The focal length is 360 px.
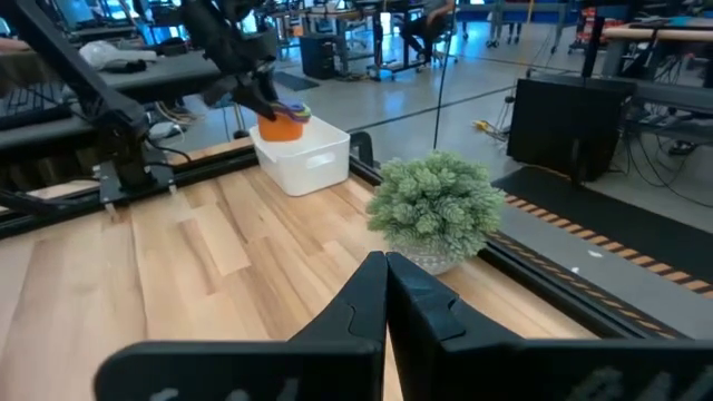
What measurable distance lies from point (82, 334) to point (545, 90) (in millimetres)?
2550

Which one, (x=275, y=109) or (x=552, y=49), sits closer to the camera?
(x=275, y=109)

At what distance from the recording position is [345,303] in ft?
0.232

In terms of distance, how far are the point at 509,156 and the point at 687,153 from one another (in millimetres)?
1272

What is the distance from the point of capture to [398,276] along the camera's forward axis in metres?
0.085

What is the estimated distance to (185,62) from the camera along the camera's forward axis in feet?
3.618

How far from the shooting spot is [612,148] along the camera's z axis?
220.7 centimetres

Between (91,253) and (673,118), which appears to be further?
(673,118)

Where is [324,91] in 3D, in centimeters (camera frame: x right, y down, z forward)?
(-36.9, -145.2, 470.5)

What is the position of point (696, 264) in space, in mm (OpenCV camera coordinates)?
(1584, 283, 1641)

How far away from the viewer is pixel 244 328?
0.399 meters

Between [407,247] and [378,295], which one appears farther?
[407,247]

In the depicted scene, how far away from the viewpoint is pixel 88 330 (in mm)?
410

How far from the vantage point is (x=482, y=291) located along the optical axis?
423 mm

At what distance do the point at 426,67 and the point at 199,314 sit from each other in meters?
5.556

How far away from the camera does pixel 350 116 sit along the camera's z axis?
3796 millimetres

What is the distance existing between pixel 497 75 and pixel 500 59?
596mm
